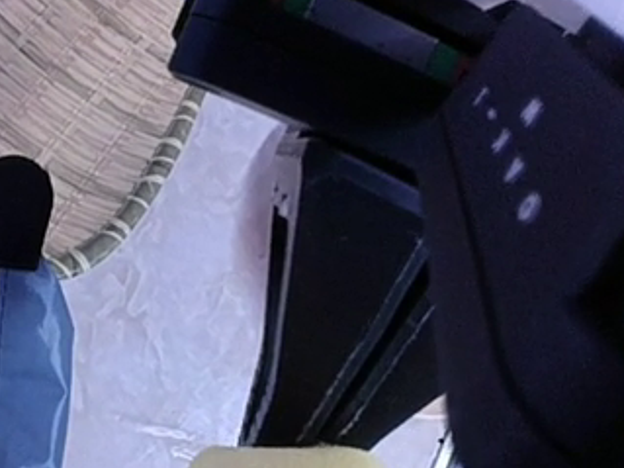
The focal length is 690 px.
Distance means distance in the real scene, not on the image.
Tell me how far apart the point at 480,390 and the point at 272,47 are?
0.225 feet

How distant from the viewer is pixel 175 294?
1.163ft

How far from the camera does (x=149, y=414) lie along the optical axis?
0.326m

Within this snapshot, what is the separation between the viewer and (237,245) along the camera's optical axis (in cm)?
38.5

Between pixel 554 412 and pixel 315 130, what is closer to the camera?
pixel 554 412

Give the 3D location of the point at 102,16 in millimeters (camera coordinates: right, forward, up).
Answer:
(-114, 363, 123)

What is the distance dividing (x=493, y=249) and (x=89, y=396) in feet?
0.990

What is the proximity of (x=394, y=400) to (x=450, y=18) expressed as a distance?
0.207 ft

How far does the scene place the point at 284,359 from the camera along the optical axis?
112 mm

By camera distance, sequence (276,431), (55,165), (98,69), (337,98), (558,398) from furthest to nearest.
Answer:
(98,69)
(55,165)
(276,431)
(337,98)
(558,398)

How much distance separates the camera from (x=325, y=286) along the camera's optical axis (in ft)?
0.347

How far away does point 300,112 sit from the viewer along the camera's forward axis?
96 millimetres

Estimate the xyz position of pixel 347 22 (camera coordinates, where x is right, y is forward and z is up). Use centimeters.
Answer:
(0.5, 9.6, 3.0)

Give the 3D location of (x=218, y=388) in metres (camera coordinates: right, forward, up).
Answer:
(-0.048, 0.350, -0.080)

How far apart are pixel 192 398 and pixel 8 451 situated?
0.144 metres

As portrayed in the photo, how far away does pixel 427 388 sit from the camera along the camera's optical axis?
0.379 feet

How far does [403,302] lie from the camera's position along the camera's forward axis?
10.8 centimetres

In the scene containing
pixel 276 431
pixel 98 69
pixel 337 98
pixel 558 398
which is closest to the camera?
pixel 558 398

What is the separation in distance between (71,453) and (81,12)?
23.4 cm

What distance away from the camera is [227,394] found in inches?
13.86

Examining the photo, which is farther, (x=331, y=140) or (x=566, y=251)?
(x=331, y=140)

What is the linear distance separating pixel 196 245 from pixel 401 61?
28.6 cm

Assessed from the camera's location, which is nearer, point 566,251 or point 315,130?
point 566,251
